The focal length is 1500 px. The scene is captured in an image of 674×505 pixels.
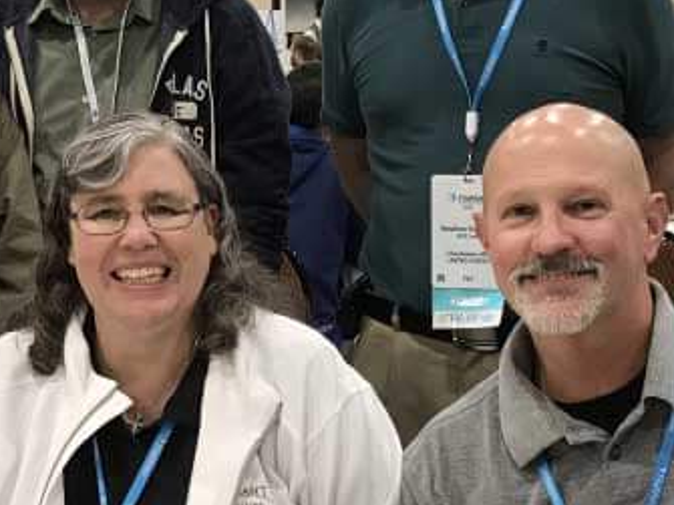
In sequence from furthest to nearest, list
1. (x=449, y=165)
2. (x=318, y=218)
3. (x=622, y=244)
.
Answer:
(x=318, y=218) > (x=449, y=165) > (x=622, y=244)

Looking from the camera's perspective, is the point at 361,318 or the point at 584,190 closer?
the point at 584,190

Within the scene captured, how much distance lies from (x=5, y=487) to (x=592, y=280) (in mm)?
813

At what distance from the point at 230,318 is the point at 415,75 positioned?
67cm

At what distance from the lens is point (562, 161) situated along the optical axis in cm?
188

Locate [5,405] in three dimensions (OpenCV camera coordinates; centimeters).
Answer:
(-45, 21, 202)

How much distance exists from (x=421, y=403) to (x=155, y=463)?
73cm

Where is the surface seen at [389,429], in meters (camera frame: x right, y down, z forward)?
(0.07, 0.24, 2.07)

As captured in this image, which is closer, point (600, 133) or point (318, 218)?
point (600, 133)

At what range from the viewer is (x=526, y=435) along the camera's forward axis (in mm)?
1822

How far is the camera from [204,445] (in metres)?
1.97

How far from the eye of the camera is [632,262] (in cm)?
188

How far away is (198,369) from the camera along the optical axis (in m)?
2.06

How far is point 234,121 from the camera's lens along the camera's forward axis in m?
2.84

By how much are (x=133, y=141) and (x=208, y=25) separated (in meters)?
0.80

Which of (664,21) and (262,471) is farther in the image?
(664,21)

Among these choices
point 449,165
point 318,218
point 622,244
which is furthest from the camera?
point 318,218

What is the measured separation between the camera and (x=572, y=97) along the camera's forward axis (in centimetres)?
249

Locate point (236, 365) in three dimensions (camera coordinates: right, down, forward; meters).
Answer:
(-0.14, 0.15, 2.04)

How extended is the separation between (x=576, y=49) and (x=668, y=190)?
40cm

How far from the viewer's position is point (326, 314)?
4.44 m

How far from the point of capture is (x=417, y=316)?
2.60 m

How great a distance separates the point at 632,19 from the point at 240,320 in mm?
909
